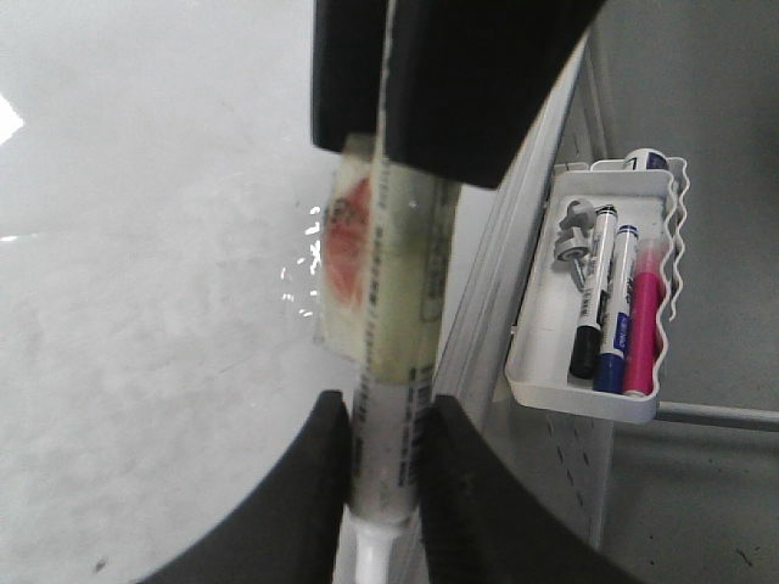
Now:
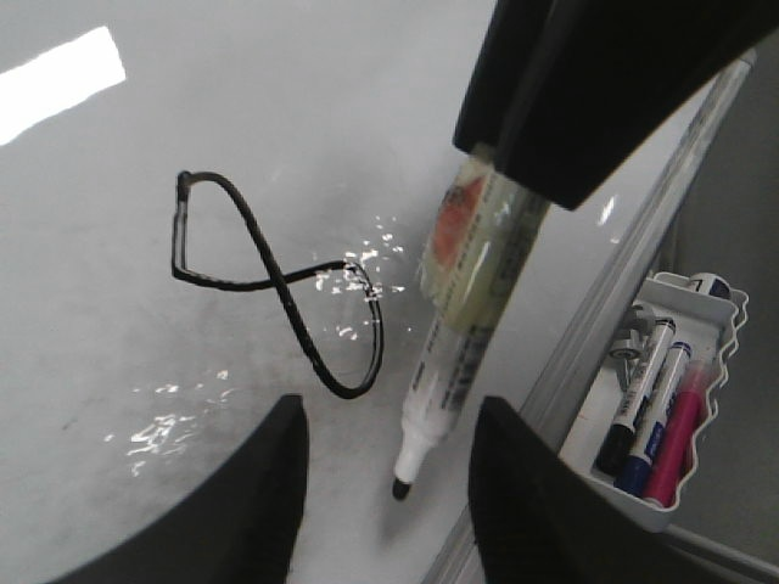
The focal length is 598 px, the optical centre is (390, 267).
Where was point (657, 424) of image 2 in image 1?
[620, 314]
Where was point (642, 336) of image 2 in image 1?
[585, 231]
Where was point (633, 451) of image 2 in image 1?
[603, 349]
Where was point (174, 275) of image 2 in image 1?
out of view
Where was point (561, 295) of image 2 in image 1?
[465, 214]
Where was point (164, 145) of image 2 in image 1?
out of view
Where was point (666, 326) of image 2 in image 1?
[607, 214]
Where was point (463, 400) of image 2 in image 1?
moved
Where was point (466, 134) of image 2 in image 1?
moved
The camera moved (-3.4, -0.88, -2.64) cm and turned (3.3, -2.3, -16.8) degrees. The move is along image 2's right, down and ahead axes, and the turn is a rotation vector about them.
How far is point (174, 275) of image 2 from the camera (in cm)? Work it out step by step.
Match in image 1: out of view, so can't triangulate
Depth by eye: about 18.1 cm
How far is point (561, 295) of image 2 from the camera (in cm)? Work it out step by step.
Match in image 1: (465, 214)
Lens distortion: small
Without the rotation = (465, 214) rotated by (-3.3, 2.3, 16.8) degrees = (496, 275)
Parallax in x = 496 - 561 = -65 px
Pixels from centre = 496 - 390 = 106 px
Depth = (focal length * move right - pixels from centre * move ahead) / parallax = (598 * (-3.4) - 106 * (-2.64)) / (-65) = (-2033.2 - (-279.84)) / (-65) = -1753.36 / (-65) = 27.0 cm
